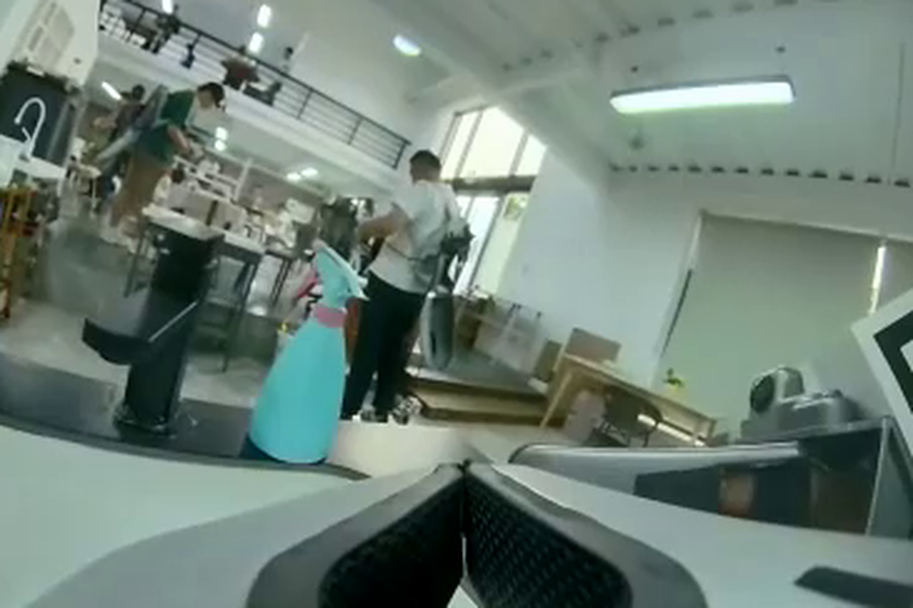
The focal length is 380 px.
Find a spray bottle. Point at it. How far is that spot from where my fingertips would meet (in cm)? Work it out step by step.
Where the fingertips would meet: at (475, 451), depth ≈ 11.0 cm
Spray bottle: at (301, 376), depth ≈ 32.4 cm
Forward = object depth - fingertip depth = 32.4 - 11.0 = 21.4 cm
Right of the fingertips ≈ -14.2 cm
Down from the fingertips ≈ 3.7 cm
Straight-line distance = sqrt(forward^2 + right^2 + down^2) = sqrt(21.4^2 + (-14.2)^2 + 3.7^2) = 25.9 cm
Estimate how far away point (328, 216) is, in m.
3.278
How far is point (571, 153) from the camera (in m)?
3.723
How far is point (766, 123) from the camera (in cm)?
225.2
